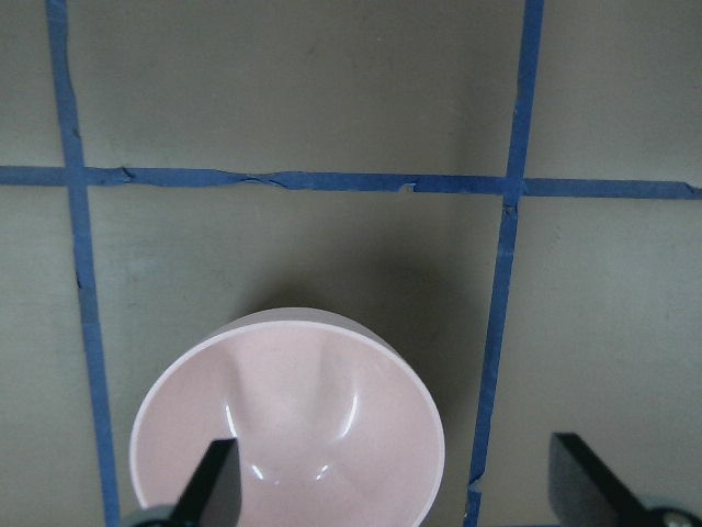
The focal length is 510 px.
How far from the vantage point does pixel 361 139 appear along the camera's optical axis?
0.875ft

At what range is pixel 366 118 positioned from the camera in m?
0.264

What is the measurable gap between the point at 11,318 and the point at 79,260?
5.4cm

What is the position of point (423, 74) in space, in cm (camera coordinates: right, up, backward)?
(3.4, 9.5, -25.9)

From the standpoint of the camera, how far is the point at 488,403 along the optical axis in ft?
1.040

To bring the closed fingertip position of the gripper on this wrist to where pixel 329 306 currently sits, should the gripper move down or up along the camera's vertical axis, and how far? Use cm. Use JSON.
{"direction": "up", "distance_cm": 3.3}

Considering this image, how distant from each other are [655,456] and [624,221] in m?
0.166

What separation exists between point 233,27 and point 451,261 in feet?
0.548

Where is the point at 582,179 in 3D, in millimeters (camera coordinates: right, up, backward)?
(124, 44, -279)

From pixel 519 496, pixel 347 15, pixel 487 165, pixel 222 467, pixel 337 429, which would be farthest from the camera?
pixel 519 496

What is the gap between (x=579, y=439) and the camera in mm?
139

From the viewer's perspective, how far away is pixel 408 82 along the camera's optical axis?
26.0 cm

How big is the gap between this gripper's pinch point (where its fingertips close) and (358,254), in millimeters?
140

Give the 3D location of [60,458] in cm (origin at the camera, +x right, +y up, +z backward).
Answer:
(-18.3, -12.2, -31.1)

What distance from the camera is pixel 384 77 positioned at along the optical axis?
0.848 feet

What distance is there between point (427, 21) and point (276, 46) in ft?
0.249

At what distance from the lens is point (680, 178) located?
28.2 centimetres

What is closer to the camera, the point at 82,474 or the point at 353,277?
the point at 353,277

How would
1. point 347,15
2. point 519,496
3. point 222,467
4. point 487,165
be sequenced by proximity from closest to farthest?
point 222,467, point 347,15, point 487,165, point 519,496

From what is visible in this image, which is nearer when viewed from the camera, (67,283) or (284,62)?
(284,62)

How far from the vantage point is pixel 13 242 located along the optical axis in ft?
0.891

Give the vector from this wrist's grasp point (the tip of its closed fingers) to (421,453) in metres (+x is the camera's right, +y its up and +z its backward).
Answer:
(0.022, -0.039, -0.100)

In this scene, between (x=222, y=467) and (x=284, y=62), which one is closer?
(x=222, y=467)

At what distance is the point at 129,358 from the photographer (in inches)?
11.62

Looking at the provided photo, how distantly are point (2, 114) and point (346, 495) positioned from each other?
0.908 feet

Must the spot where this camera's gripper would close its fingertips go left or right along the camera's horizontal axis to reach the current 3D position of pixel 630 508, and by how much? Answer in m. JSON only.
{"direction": "right", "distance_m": 0.048}

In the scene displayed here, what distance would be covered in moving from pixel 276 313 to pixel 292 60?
12.6 cm
